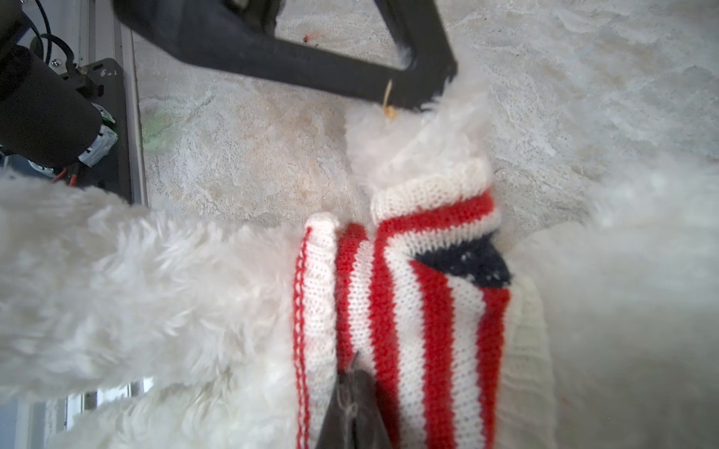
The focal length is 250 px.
Let me check the distance from the surface at 467,162 to the surface at 175,256.
A: 0.169 meters
B: 0.108 meters
Answer:
B: 0.108 meters
What's farther from the viewpoint: the surface at 69,174 or the surface at 273,342?
A: the surface at 69,174
B: the surface at 273,342
Answer:
A: the surface at 69,174
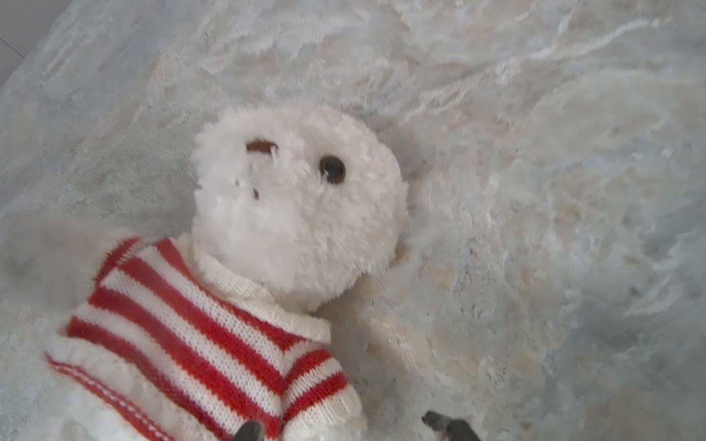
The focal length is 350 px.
Let me check the distance from the surface at 137,91 to the surface at 449,5.
A: 0.465 meters
B: 0.226 meters
C: 0.158 meters
D: 0.324 meters
Answer:
D: 0.324 meters
What's farther from the viewpoint: the surface at 16,122 or the surface at 459,274?
A: the surface at 459,274
B: the surface at 16,122
Answer:
B: the surface at 16,122
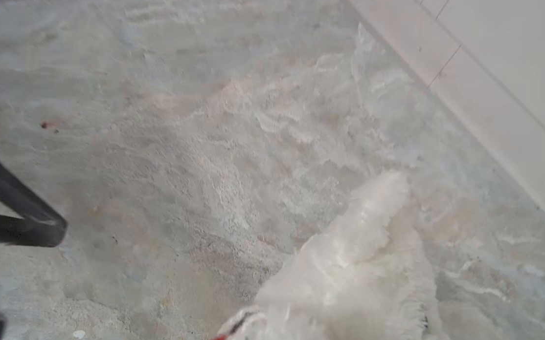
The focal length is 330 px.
Let me check the distance from the surface at 21,5 to the surface at 84,263.
A: 0.205 meters
B: 0.353 meters
Answer:
B: 0.353 meters
What's farther from the viewpoint: the surface at 496,297 or the surface at 36,227?
A: the surface at 496,297
B: the surface at 36,227
Answer:
A: the surface at 496,297
